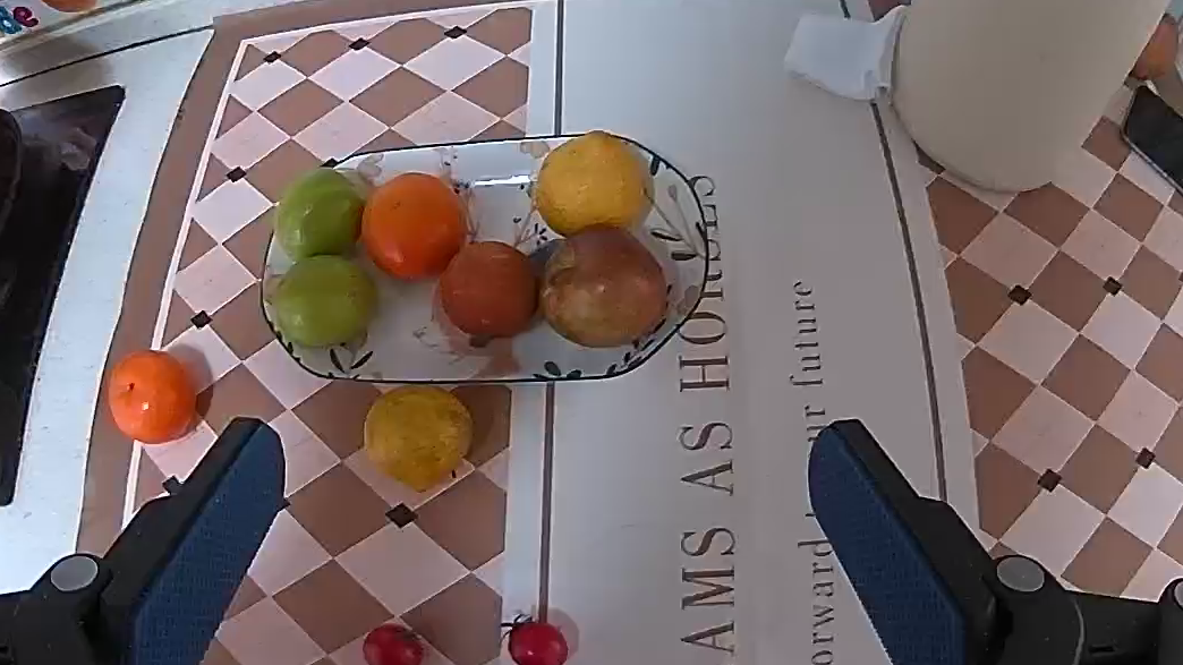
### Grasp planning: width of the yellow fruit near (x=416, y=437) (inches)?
2.3 inches

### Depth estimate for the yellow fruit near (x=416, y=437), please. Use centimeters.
34.4 centimeters

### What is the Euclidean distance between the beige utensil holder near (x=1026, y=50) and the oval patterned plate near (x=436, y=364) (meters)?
0.382 meters

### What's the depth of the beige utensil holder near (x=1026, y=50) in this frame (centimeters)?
30.9 centimeters

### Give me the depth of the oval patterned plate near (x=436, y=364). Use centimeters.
39.9 centimeters

